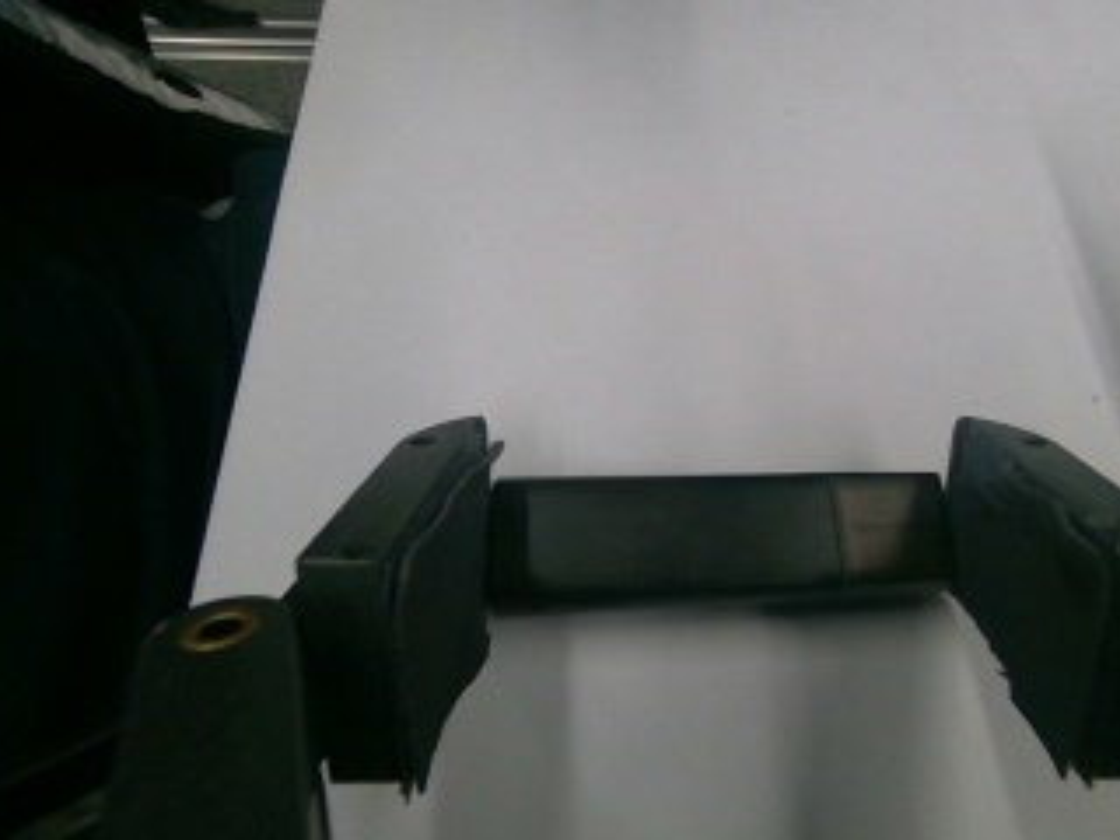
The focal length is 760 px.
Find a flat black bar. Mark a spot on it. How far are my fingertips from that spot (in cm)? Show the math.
Where the fingertips would meet: at (717, 464), depth ≈ 11.2 cm
Flat black bar: at (712, 533), depth ≈ 8.9 cm
Forward = object depth - fingertip depth = 8.9 - 11.2 = -2.3 cm
Right of the fingertips ≈ -0.2 cm
Down from the fingertips ≈ 0.7 cm
Straight-line distance = sqrt(forward^2 + right^2 + down^2) = sqrt((-2.3)^2 + (-0.2)^2 + 0.7^2) = 2.4 cm
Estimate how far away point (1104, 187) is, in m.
0.145
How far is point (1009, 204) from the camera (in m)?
0.141
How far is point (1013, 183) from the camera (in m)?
0.144
